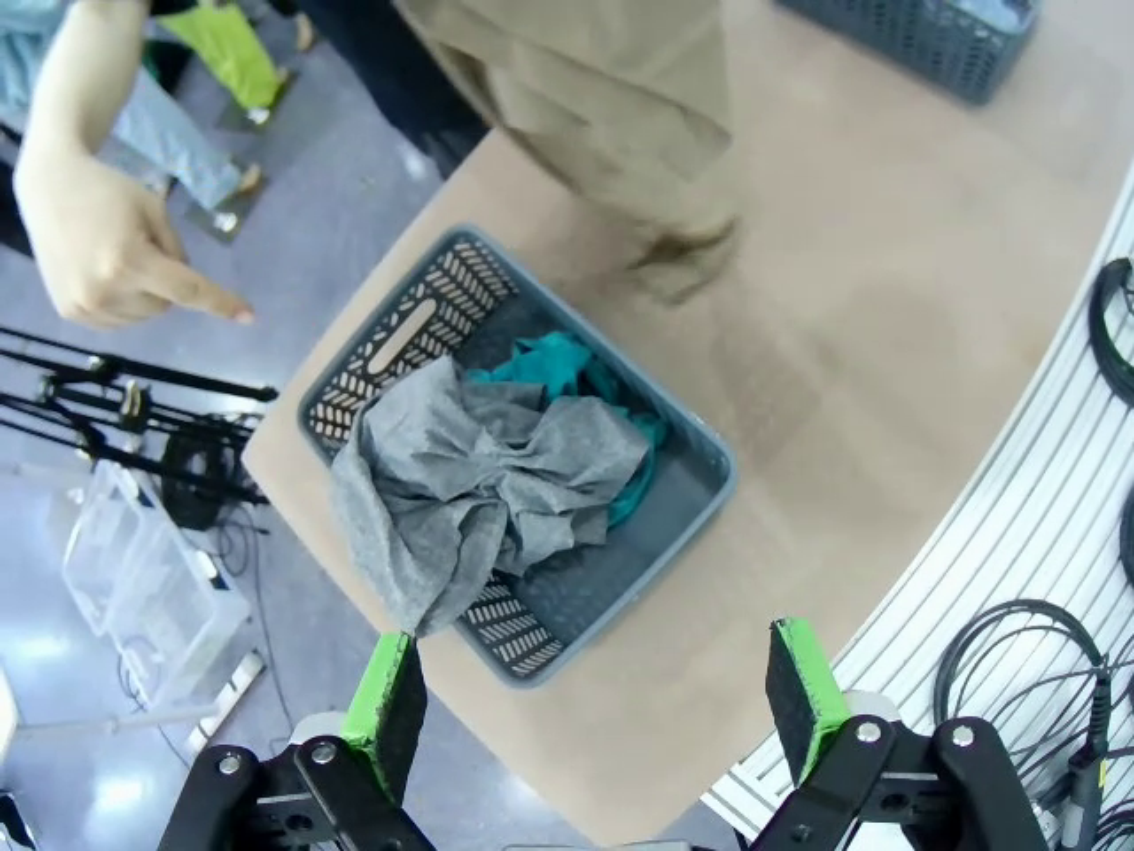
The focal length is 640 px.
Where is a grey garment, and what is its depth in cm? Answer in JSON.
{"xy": [463, 479], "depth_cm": 45.3}
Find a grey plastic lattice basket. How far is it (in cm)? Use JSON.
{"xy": [466, 302], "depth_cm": 57.4}
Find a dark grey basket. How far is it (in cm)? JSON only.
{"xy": [963, 45], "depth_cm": 44.1}
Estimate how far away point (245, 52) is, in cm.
179.2
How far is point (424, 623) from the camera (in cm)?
43.6
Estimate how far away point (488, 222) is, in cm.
63.9
